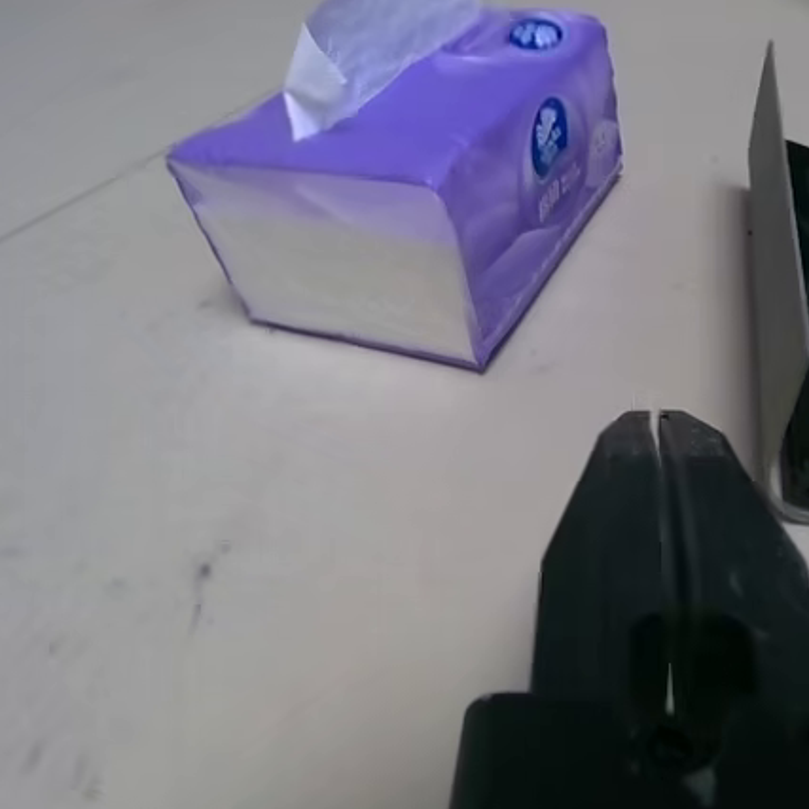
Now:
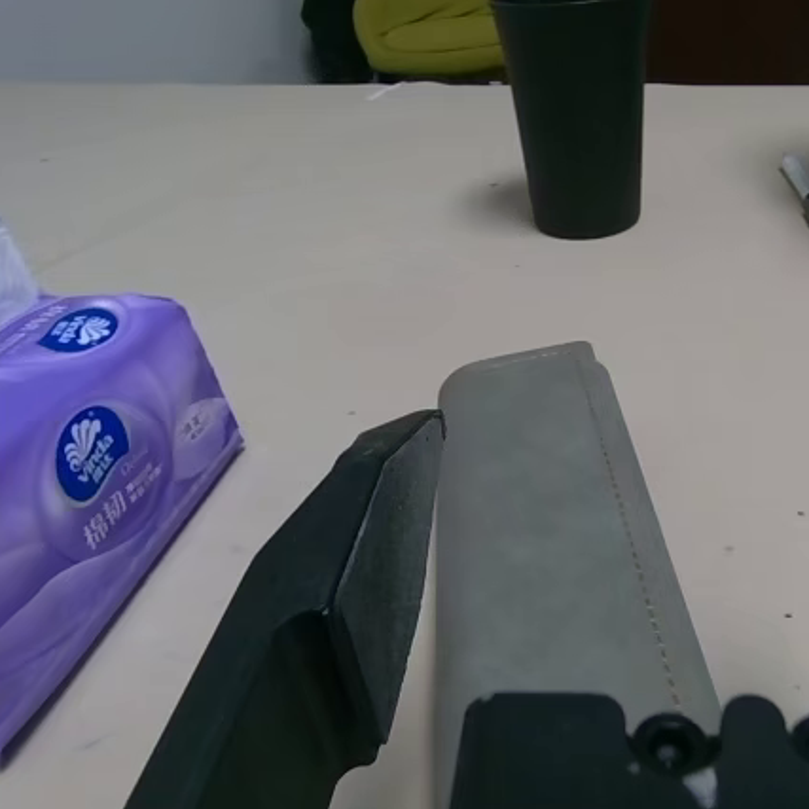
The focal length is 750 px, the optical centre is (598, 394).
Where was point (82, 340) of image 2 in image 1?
[538, 42]
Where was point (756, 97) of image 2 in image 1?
out of view
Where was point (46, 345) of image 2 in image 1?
[513, 43]
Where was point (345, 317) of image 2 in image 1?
[693, 77]
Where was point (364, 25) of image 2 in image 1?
out of view
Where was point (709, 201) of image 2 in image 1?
out of view
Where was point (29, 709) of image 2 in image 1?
[503, 332]
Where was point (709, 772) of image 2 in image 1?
on the gripper
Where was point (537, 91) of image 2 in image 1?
out of view
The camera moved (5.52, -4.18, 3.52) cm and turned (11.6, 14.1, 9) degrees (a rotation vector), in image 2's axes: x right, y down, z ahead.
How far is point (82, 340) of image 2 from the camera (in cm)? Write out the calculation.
Match in image 1: (538, 42)
Lens distortion: small
With the camera's turn undone = (538, 42) rotated by (-11.6, -14.1, -9) degrees = (313, 226)
Parallax in x = 313 - 82 = 231 px
Pixels from centre = 313 - 598 = -285 px
Depth = (focal length × move right - pixels from centre × move ahead) / parallax = (750 × 5.52 - (-285) × 3.52) / 231 = (4140 - (-1003.2)) / 231 = 5143.2 / 231 = 22.3 cm
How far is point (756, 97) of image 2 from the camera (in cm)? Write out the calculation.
Match in image 1: out of view, so can't triangulate
Depth by eye ≈ 65.3 cm
